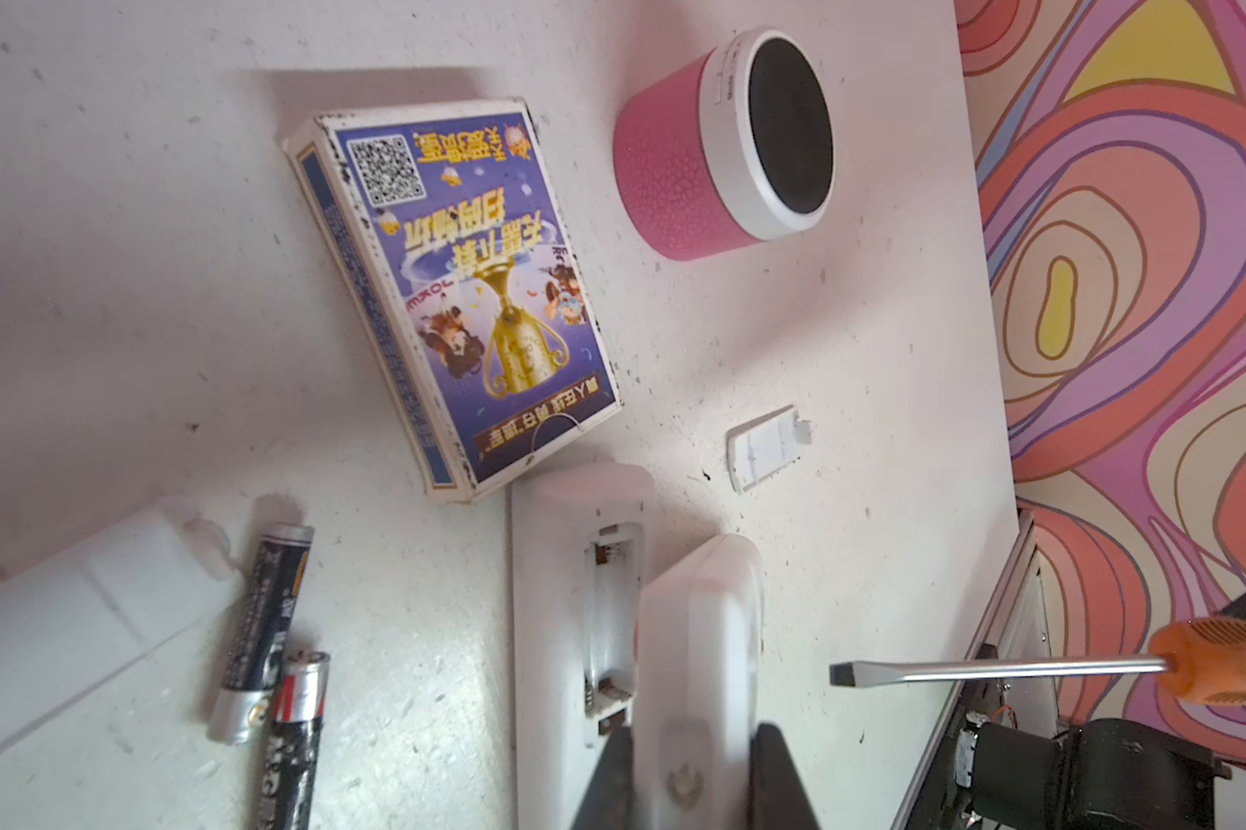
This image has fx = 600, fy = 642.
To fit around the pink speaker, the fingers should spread 78 millimetres.
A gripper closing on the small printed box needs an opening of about 59 millimetres.
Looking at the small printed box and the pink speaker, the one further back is the pink speaker.
